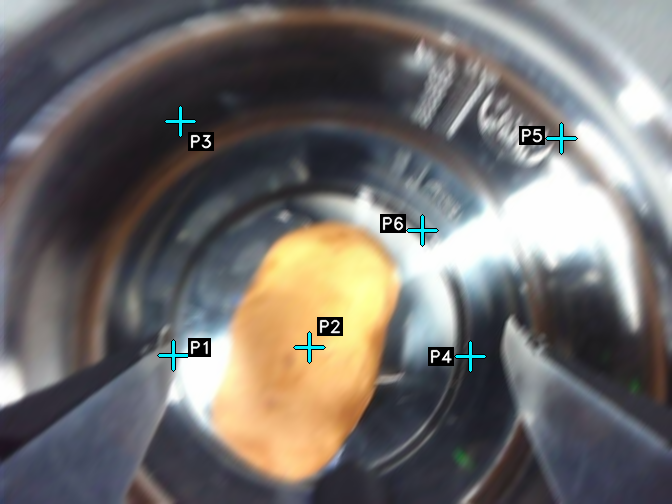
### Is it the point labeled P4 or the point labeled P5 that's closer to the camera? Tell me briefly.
the point labeled P5

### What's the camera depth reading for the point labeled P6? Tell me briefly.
Estimated at 23.8 cm.

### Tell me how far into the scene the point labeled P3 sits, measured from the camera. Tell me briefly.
Depth: 17.9 cm.

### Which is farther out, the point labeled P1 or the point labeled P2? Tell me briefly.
Looks like the point labeled P2.

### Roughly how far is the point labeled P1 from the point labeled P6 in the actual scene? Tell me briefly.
About 14.6 cm.

